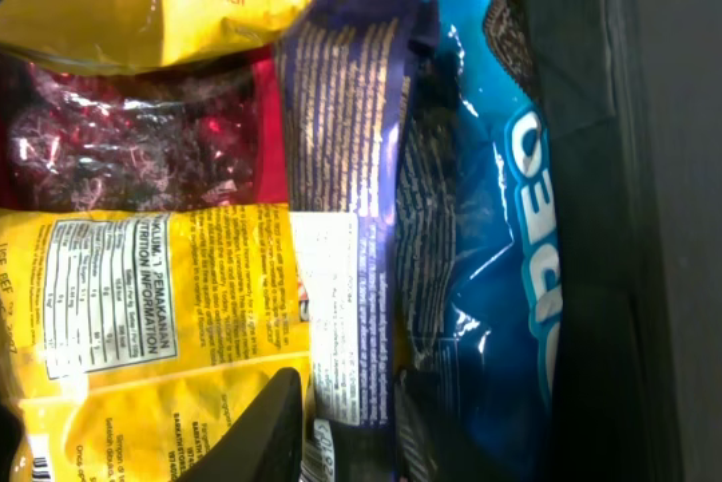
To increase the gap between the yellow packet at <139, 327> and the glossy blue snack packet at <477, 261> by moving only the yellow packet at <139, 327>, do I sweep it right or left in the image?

Left.

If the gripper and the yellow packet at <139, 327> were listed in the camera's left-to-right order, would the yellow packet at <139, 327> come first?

Yes.

